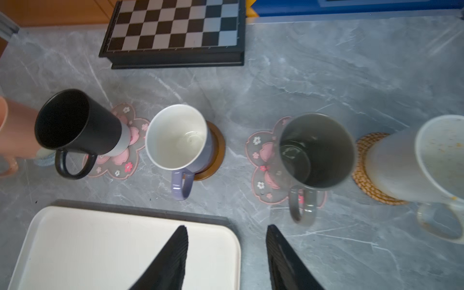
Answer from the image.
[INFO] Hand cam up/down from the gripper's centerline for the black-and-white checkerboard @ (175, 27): Up
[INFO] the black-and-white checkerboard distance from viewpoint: 35.4 cm
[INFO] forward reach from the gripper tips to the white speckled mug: 8.3 cm
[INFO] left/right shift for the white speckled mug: Right 20.6 cm
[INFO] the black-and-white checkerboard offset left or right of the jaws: Left 10.6 cm
